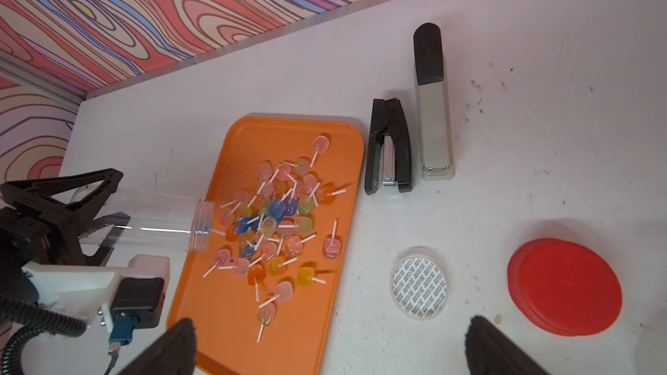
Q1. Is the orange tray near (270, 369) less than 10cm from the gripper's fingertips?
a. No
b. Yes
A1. a

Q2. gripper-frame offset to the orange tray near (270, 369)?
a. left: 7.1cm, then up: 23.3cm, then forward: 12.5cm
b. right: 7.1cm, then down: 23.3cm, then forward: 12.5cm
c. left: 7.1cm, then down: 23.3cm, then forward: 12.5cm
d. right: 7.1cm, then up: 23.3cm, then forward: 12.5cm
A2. c

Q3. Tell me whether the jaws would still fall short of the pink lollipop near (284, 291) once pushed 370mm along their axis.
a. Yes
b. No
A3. b

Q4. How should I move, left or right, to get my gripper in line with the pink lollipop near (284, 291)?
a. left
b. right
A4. a

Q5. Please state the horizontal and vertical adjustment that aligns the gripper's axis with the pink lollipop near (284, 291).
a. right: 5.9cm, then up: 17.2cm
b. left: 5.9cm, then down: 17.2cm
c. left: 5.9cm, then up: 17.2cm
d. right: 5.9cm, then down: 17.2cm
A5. b

